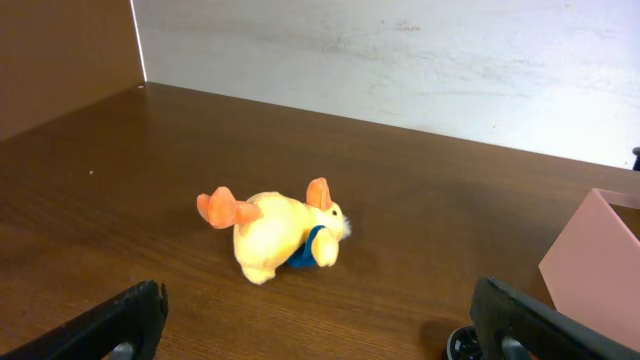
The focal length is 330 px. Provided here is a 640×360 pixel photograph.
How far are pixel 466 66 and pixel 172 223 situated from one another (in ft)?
1.65

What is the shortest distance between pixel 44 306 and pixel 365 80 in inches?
20.90

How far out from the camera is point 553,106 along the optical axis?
1.749 ft

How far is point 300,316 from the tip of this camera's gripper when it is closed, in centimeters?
19.2

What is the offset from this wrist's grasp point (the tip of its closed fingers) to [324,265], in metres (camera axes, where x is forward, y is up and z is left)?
(0.195, -0.042, -0.003)

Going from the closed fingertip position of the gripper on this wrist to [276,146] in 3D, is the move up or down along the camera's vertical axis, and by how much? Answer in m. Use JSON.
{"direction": "up", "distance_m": 0.088}

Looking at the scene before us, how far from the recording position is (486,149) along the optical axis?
22.38 inches

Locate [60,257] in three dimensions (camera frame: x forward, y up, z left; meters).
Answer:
(0.298, -0.071, 0.243)

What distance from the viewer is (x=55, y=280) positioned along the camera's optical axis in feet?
0.91

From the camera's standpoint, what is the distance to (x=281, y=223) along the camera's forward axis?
0.28m

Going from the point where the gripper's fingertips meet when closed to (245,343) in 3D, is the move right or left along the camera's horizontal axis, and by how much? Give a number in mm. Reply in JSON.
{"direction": "left", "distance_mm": 57}

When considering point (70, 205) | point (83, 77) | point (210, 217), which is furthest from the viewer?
point (83, 77)

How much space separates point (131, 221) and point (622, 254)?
0.44m

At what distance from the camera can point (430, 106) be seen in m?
0.58

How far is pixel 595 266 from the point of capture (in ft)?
0.86

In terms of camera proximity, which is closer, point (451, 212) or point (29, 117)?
point (451, 212)

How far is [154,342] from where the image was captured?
90 mm

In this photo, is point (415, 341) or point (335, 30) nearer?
point (415, 341)

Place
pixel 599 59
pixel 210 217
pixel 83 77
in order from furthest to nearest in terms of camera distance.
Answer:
pixel 83 77 > pixel 599 59 > pixel 210 217

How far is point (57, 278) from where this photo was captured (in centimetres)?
27.8

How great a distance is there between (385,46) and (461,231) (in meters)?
0.34

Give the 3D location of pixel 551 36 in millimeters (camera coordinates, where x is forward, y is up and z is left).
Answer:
(486, 219, -347)

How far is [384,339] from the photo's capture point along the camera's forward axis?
25.9 cm

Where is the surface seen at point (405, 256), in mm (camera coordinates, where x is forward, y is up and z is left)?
(337, -78, -87)

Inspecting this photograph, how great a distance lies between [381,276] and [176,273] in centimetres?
19.1

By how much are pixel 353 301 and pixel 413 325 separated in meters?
0.05
